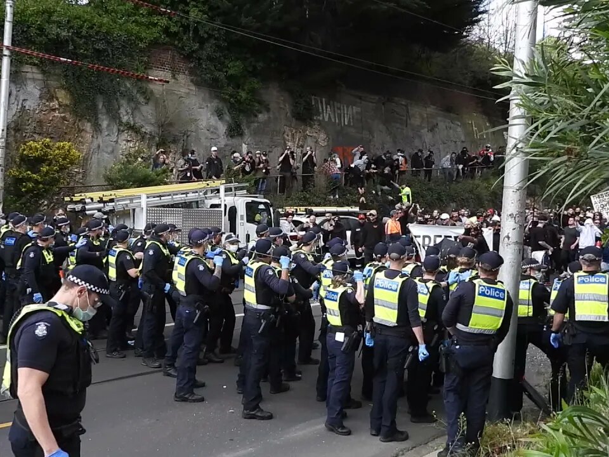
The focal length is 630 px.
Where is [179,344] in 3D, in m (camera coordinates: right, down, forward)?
(-1.67, 1.56, 8.39)

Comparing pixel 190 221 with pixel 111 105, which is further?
pixel 111 105

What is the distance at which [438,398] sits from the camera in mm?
8241

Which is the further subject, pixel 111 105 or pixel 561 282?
pixel 111 105

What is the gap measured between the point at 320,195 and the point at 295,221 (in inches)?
288

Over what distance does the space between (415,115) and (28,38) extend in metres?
20.8

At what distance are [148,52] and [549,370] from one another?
20785 mm

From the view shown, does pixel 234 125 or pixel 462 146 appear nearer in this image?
pixel 234 125

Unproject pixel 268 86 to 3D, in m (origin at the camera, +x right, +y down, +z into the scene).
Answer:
(-1.63, -6.49, 28.58)

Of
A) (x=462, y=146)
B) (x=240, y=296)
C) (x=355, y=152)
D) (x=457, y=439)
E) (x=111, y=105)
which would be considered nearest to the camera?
(x=457, y=439)

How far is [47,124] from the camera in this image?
72.2 feet

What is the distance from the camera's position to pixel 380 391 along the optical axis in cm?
673

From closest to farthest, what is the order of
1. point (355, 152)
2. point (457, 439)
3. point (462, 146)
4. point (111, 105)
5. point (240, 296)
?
point (457, 439) < point (240, 296) < point (111, 105) < point (355, 152) < point (462, 146)

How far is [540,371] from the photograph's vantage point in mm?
9028

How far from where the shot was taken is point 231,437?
654cm

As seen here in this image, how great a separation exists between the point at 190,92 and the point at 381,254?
19440 millimetres

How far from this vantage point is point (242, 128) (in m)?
27.3

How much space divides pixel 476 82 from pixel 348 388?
3522cm

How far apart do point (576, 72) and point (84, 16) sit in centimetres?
2233

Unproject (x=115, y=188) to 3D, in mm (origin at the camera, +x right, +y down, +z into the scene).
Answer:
(-6459, -1378, 21417)

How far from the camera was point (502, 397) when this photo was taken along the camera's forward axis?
6740 millimetres

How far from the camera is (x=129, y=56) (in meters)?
24.3

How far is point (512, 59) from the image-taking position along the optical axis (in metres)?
7.25
